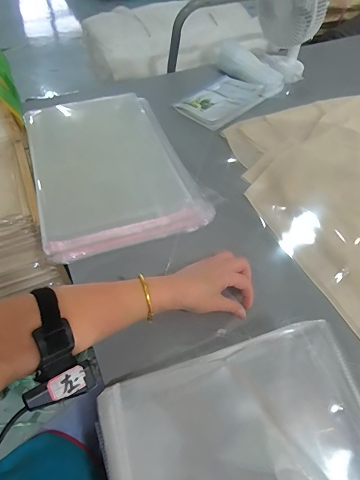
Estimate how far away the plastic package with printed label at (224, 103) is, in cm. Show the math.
Edge pixels: (173, 106), (264, 98)
Actual size: about 23.5 cm
Size in the image = sqrt((264 - 173)^2 + (106 - 98)^2) = 91 px
Focal length: about 330 px
Depth = focal length * actual size / size in the image = 330 * 23.5 / 91 = 85.2 cm
